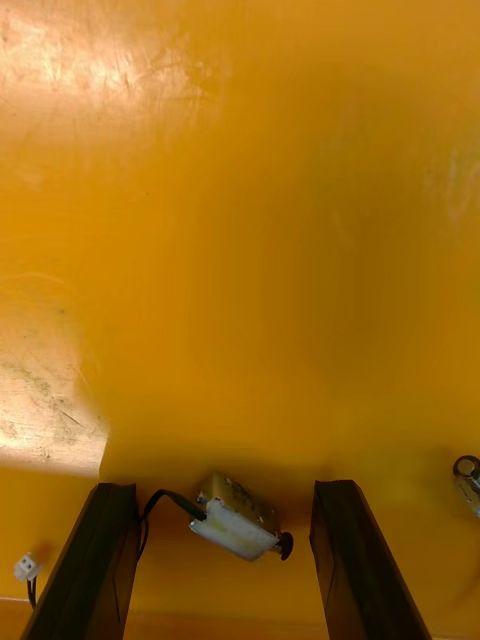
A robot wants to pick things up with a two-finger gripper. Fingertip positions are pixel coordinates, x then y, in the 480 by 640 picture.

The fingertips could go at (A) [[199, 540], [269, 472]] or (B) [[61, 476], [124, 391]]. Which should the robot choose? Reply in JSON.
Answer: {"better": "A", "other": "misses"}

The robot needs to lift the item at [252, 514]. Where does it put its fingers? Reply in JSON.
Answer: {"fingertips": [[193, 548], [278, 464]]}

